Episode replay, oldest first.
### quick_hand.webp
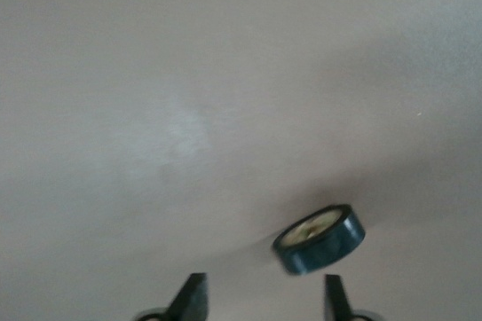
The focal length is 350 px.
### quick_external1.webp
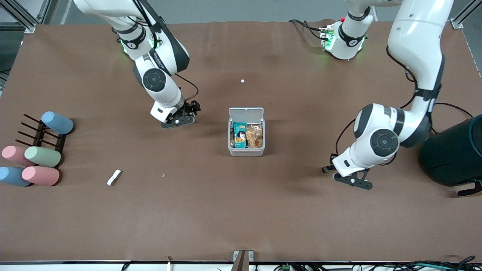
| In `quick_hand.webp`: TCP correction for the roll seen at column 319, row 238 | right 0.03 metres, then up 0.03 metres |
